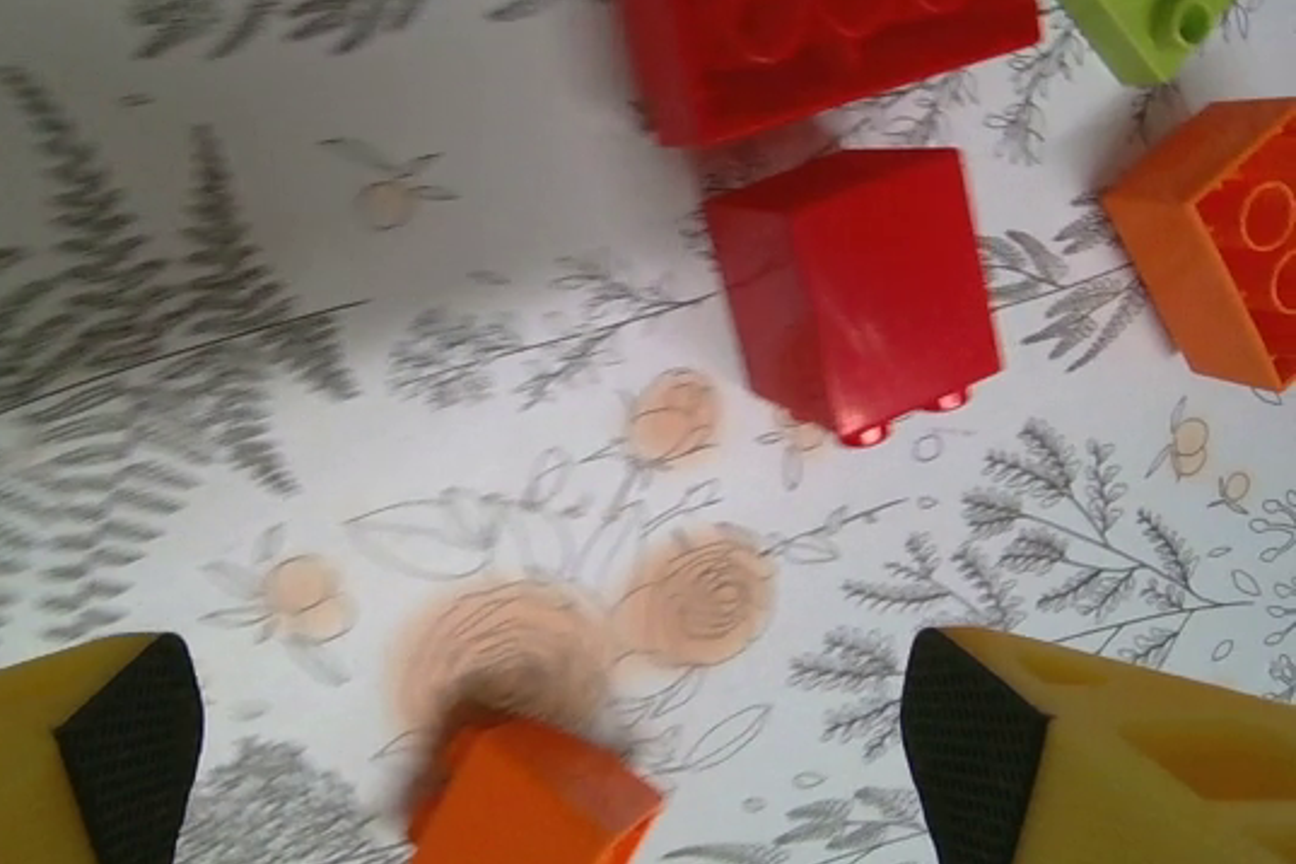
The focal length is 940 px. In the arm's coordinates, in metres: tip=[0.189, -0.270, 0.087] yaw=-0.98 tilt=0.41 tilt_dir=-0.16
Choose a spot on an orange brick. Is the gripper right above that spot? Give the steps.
Orange brick: pixel (529, 824)
Spot straight below the gripper: (426, 465)
Gap right in the picture ≈ 0.012 m
Gap up in the picture ≈ -0.057 m
Picture right, in the arm's axes = (cos(yaw), sin(yaw)) = (cos(-0.98), sin(-0.98)) = (0.557, -0.830)
Picture up, in the arm's axes = (-sin(yaw), cos(yaw)) = (0.830, 0.557)
Move = gap right · picture right + gap up · picture up = 0.012 · (0.557, -0.830) + (-0.057) · (0.830, 0.557) = (-0.041, -0.042) m
Goal = tip + move = (0.189, -0.270) + (-0.041, -0.042) = (0.148, -0.312) m
Distance to move = √((-0.041)² + (-0.042)²) = 0.059 m
Lined up (within 0.02 m)? 0.059 ≥ 0.02, so no
